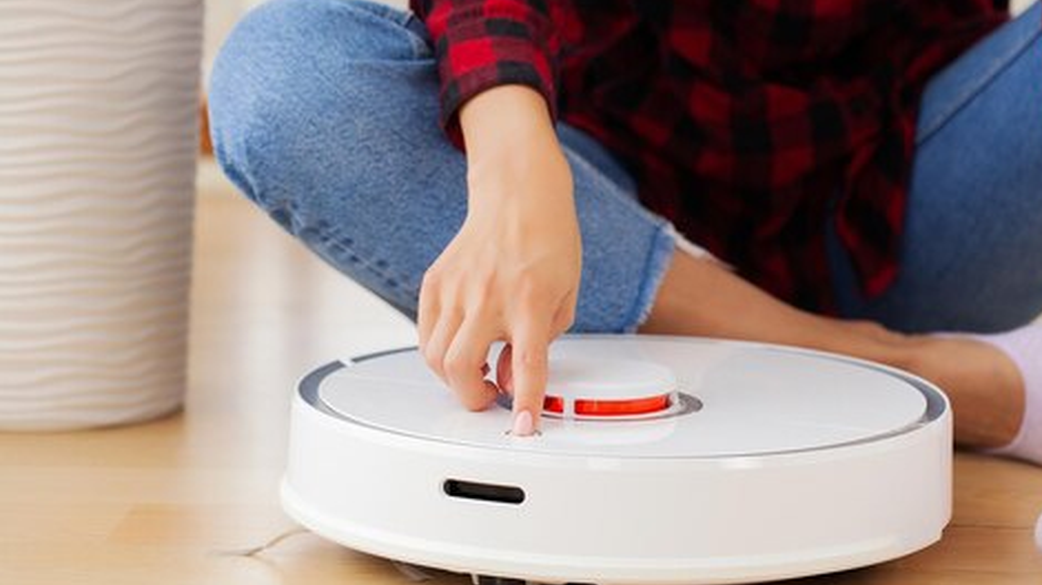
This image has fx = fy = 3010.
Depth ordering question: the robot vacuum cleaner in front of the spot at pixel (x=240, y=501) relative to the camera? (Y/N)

Y.

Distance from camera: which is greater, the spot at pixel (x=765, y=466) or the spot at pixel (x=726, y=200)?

spot at pixel (x=726, y=200)

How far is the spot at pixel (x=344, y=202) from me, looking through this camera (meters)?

1.85

